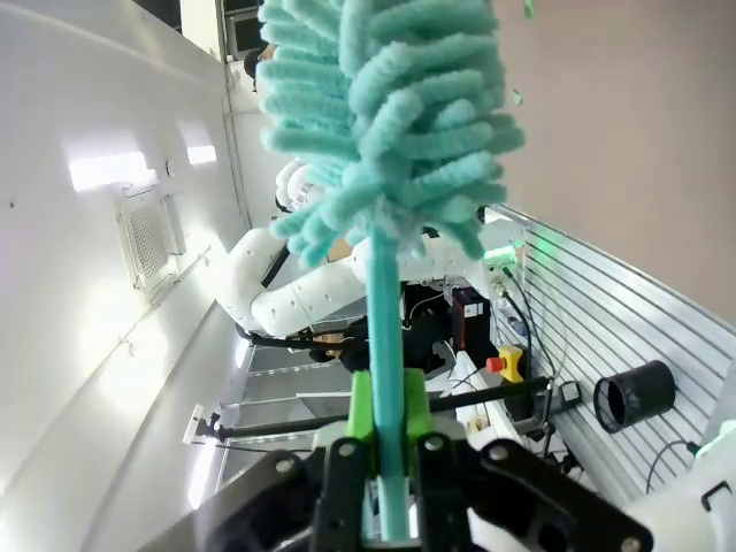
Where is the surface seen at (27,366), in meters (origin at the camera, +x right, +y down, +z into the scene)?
(-1.610, 0.385, 1.444)

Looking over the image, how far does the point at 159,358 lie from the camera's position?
9.303ft

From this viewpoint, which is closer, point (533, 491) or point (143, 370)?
point (533, 491)

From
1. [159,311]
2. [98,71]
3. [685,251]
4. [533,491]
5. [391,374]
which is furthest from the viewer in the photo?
[159,311]

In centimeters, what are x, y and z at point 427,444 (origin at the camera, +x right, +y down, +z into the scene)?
(1.6, 4.4, 10.8)

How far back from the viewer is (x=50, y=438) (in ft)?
4.868

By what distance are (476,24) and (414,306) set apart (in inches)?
102.82

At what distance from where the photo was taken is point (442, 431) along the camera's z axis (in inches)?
4.65

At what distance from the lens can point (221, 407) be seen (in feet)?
13.283

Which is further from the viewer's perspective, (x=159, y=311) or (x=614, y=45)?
(x=159, y=311)

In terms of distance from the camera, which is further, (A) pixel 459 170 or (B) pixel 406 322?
(B) pixel 406 322

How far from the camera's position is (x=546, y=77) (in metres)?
0.437

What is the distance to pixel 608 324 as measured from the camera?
61.2 centimetres

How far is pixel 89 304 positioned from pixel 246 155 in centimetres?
446.1

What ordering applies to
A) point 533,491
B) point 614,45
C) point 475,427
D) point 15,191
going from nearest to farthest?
point 533,491 → point 614,45 → point 475,427 → point 15,191

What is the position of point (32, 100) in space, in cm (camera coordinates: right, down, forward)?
(-183.8, -100.6, 155.4)

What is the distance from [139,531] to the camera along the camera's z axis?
2017 mm

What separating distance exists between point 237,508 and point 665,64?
393mm

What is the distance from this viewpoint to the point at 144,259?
2814 millimetres

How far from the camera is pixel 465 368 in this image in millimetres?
1157

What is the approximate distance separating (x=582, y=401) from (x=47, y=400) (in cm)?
219.0

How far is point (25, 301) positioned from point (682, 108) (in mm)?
2297

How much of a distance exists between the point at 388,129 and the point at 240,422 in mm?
4478
